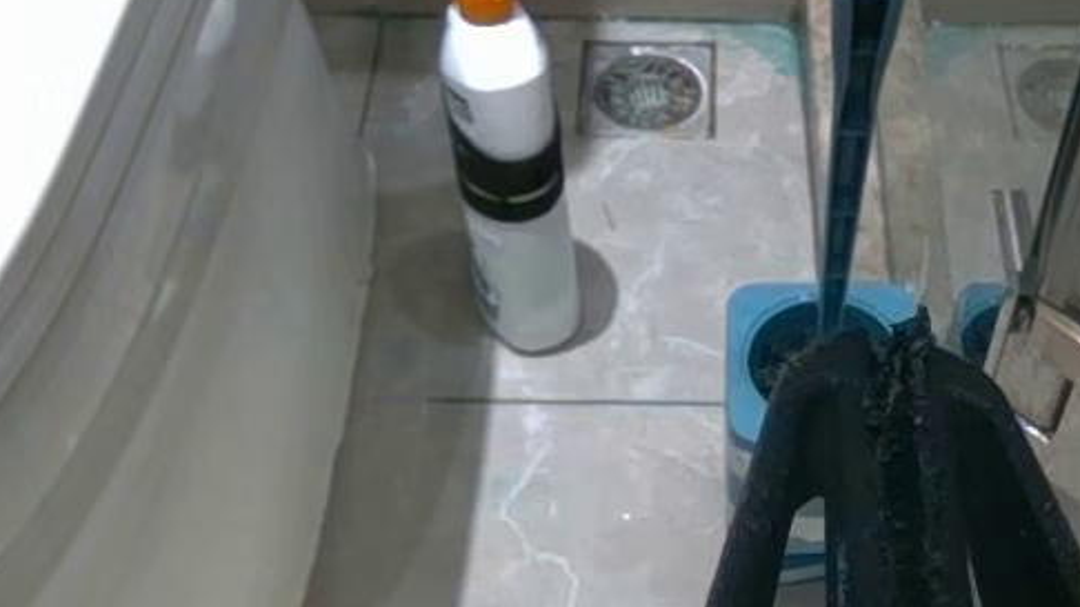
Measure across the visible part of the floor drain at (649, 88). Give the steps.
Physical size ~ 9.1 cm
Edges: (588, 87), (708, 90)
Size in the image = sqrt((708 - 588)**2 + (90 - 87)**2) = 120 px
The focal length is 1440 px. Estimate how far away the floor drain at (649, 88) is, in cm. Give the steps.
Depth = focal length * physical size / size in the image = 1440 * 9.1 / 120 = 109.2 cm
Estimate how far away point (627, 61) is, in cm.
110.1
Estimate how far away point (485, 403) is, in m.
0.927
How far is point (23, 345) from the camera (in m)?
0.434
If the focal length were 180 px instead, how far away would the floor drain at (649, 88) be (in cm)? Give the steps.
Depth = focal length * physical size / size in the image = 180 * 9.1 / 120 = 13.7 cm
